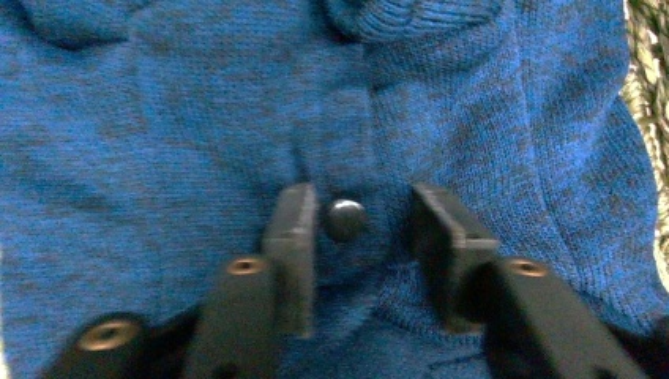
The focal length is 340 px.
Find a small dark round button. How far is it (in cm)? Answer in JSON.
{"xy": [344, 218], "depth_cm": 9.6}
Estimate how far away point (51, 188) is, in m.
0.098
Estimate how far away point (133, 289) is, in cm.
9.0
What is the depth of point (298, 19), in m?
0.096
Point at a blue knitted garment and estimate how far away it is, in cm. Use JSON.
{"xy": [158, 119], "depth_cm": 10.0}
